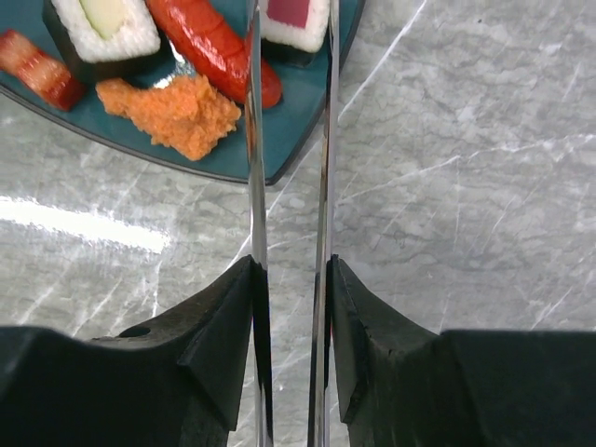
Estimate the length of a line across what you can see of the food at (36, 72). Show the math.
Physical size ≈ 1.8 cm
Endpoints: (27, 85), (48, 56)
Size in the image = √((48 − 27)² + (85 − 56)²) = 36 px
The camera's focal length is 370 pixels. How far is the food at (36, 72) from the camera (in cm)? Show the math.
Distance from the camera = focal length × physical size / size in the image = 370 × 1.8 / 36 = 18.5 cm
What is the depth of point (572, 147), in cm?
27.0
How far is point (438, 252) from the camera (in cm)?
26.6
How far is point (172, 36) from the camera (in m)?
0.18
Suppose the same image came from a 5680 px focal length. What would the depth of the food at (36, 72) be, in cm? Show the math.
Distance from the camera = focal length × physical size / size in the image = 5680 × 1.8 / 36 = 284.0 cm
